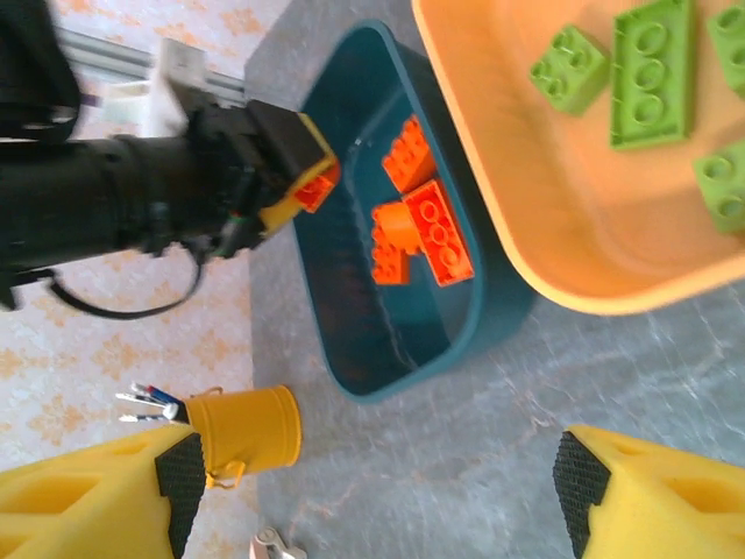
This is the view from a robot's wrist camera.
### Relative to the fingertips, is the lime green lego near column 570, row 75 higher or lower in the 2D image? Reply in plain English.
In the 2D image, the lime green lego near column 570, row 75 appears higher than the fingertips.

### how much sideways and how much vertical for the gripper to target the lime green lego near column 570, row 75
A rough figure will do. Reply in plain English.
The in-plane displacement between the gripper axis and the lime green lego near column 570, row 75 amounts to 97 millimeters to the right and 64 millimeters up.

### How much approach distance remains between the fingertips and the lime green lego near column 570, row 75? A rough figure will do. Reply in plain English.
Along the gripper's pointing direction, the lime green lego near column 570, row 75 lies ahead of the fingertips by 181 millimeters.

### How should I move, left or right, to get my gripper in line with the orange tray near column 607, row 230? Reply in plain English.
The orange tray near column 607, row 230 is positioned to the gripper's right.

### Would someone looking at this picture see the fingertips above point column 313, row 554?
Yes.

